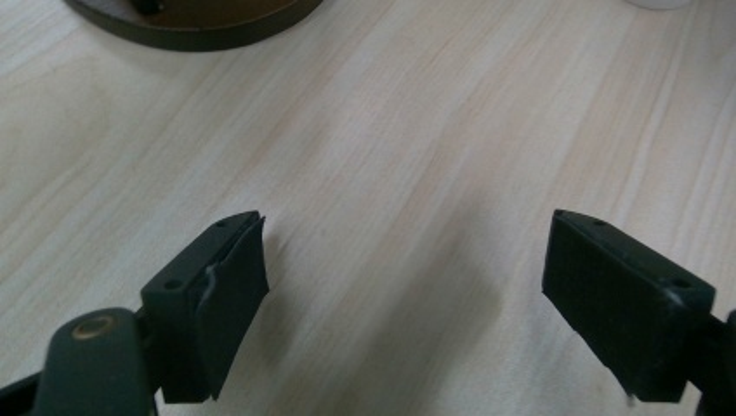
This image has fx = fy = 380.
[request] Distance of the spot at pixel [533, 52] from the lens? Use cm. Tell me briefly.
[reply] 14.4 cm, roughly.
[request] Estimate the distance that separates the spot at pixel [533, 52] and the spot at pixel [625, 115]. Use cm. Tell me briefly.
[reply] Looks like 4.2 cm.
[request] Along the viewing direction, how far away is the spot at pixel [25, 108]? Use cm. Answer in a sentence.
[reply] It's about 11.2 cm away.
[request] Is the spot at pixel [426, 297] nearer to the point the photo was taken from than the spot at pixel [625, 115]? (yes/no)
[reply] yes
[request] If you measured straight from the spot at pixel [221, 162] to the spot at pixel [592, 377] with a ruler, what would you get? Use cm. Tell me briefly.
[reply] 12.9 cm or so.
